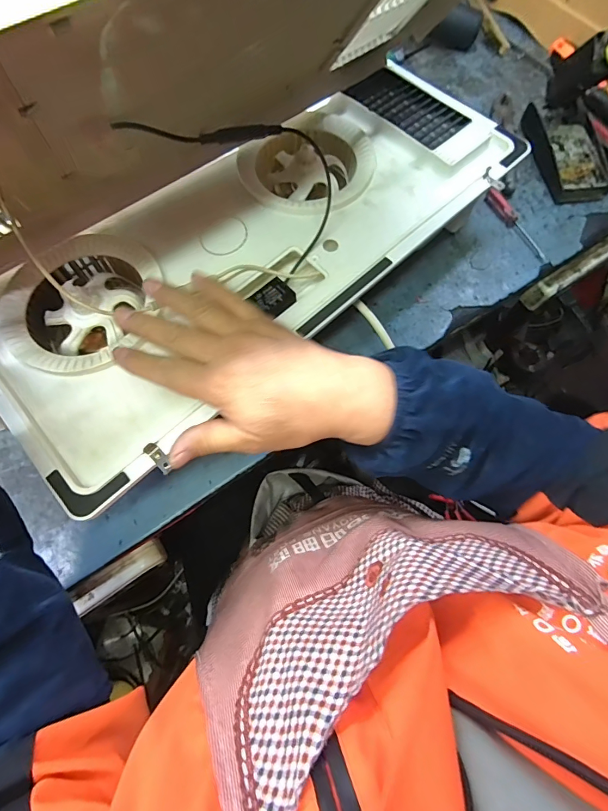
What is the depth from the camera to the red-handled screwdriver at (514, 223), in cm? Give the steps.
Opposite edges: (488, 191), (549, 264)
True span parallel to the image plane ≈ 12.4 cm
Span in pixels = sqrt((549 - 488)^2 + (264 - 191)^2) = 95 px
Focal length ≈ 410 px
Depth = focal length * true span / span in pixels = 410 * 12.4 / 95 = 53.5 cm
